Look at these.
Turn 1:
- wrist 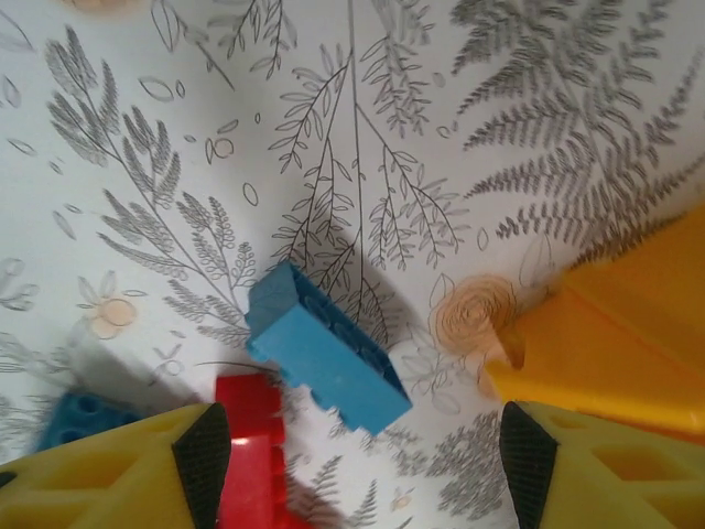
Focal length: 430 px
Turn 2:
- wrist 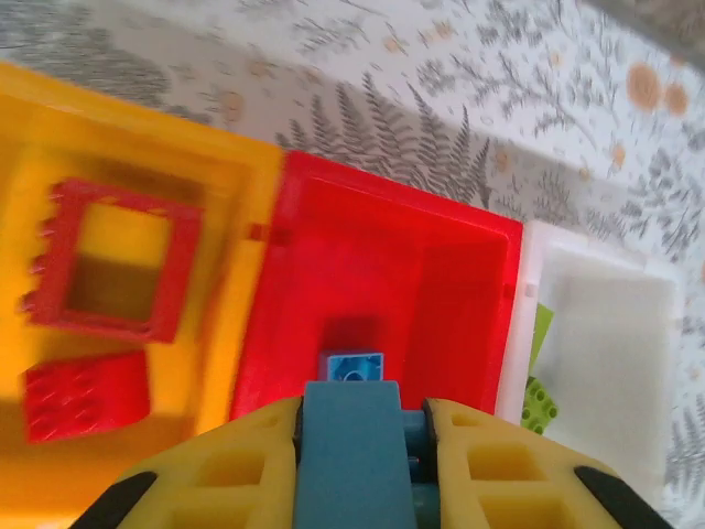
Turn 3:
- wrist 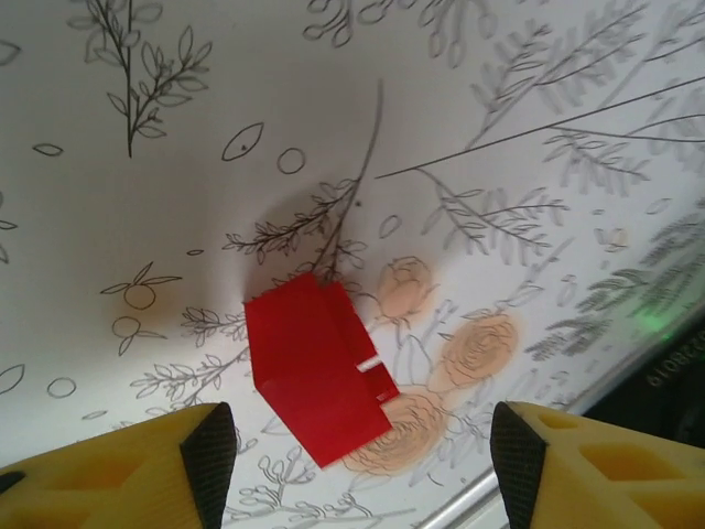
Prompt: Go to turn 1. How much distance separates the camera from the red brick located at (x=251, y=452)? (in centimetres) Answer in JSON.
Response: {"estimate_cm": 14.5}

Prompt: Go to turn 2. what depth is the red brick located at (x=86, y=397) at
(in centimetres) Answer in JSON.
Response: {"estimate_cm": 18.9}

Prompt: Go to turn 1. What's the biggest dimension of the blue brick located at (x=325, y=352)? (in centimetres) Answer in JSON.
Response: {"estimate_cm": 7.0}

